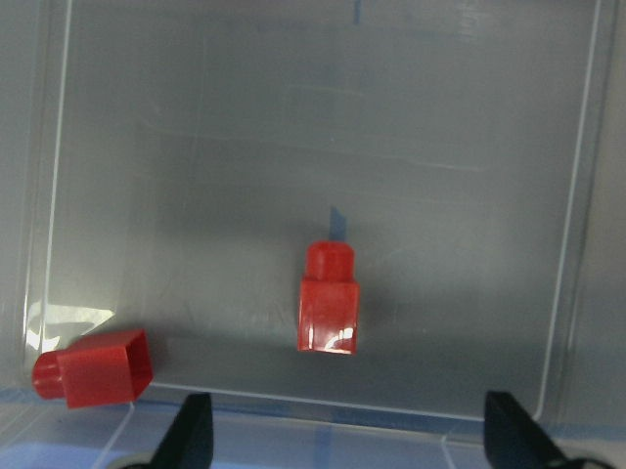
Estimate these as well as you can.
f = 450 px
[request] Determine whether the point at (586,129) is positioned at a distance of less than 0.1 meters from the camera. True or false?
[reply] false
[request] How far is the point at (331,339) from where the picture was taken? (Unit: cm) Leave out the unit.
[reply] 23.9
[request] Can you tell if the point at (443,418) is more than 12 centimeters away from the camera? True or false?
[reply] true
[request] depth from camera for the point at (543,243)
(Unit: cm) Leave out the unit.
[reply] 27.5
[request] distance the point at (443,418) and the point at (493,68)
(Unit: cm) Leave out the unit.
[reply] 21.4
